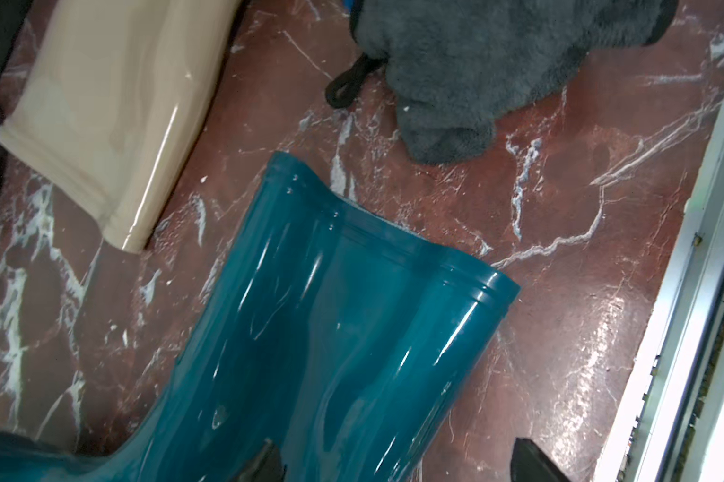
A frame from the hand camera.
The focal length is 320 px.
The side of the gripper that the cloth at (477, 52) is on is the right.
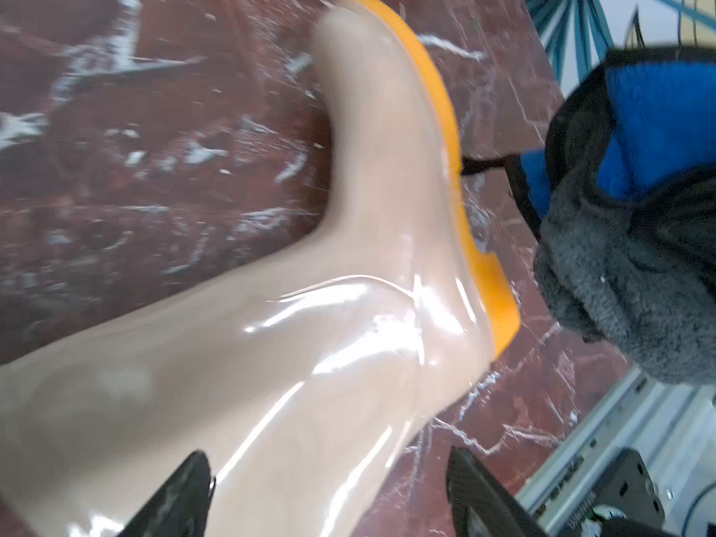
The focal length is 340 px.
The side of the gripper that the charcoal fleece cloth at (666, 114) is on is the right.
